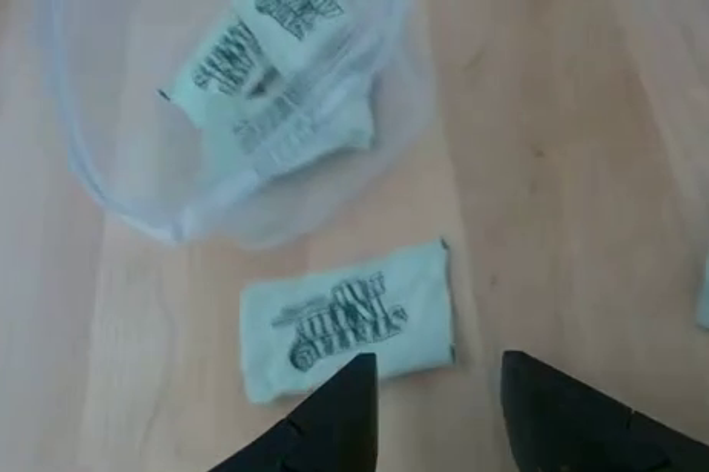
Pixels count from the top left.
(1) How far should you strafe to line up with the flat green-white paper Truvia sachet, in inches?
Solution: left: 0.9 in
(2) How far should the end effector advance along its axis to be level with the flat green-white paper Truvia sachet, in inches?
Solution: roughly 0.8 in
